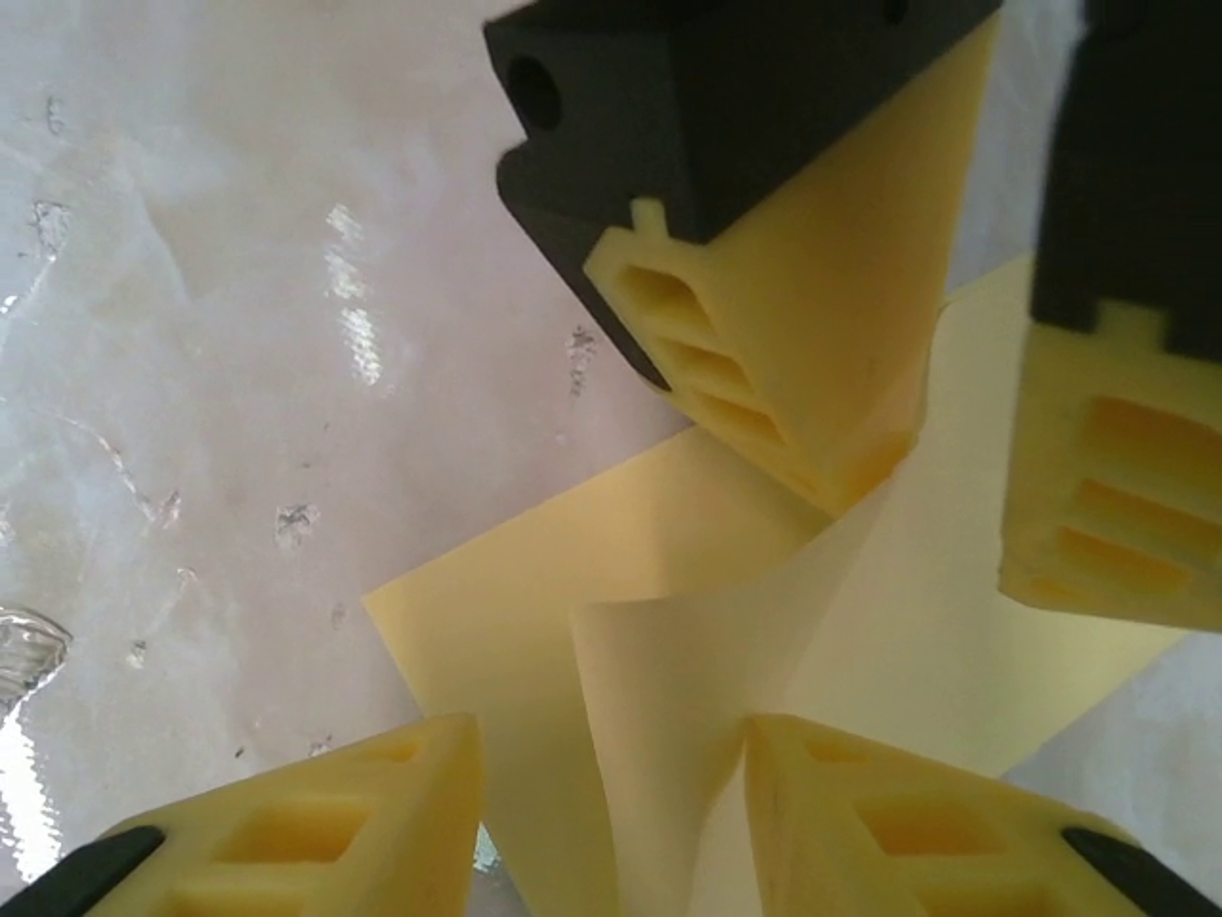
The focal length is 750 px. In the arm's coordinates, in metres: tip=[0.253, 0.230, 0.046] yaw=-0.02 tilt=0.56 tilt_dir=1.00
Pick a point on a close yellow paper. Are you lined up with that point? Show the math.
Close yellow paper: at (881, 635)
Spot straight below the gripper: (553, 684)
Gap right in the image ≈ 0.060 m
Gap up in the image ≈ 0.005 m
Image right, in the arm's axes = (cos(yaw), sin(yaw)) = (cos(-0.02), sin(-0.02)) = (1.000, -0.020)
Image up, in the arm's axes = (-sin(yaw), cos(yaw)) = (0.020, 1.000)
Move = gap right × image right + gap up × image up = 0.060 × (1.000, -0.020) + 0.005 × (0.020, 1.000) = (0.060, 0.004) m
Goal = tip + move = (0.253, 0.230) + (0.060, 0.004) = (0.313, 0.234) m
Distance to move = √(0.060² + 0.004²) = 0.060 m
Lined up (within 0.02 m)? 0.060 ≥ 0.02, so no
